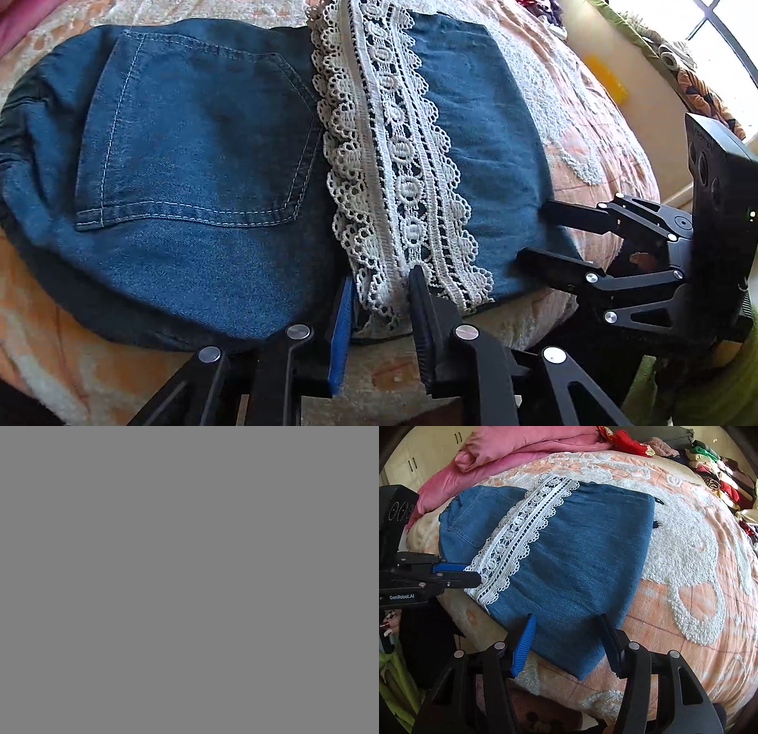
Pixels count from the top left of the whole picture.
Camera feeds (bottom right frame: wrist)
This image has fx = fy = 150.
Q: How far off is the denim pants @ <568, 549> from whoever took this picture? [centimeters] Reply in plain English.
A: From the viewpoint of this photo, the denim pants @ <568, 549> is 14 centimeters away.
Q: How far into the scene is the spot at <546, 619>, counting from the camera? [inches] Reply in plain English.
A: Relative to the camera, the spot at <546, 619> sits at a depth of 5 inches.
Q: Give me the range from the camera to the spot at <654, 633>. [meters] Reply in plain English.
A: The spot at <654, 633> lies at roughly 0.10 meters from the camera.
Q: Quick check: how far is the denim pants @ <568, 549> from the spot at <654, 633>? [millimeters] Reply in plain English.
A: The spot at <654, 633> lies at a distance from the denim pants @ <568, 549> of about 112 millimeters.
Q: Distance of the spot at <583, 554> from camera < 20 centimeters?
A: Yes
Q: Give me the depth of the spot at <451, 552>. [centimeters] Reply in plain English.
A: From the viewpoint of this photo, the spot at <451, 552> is 16 centimeters away.
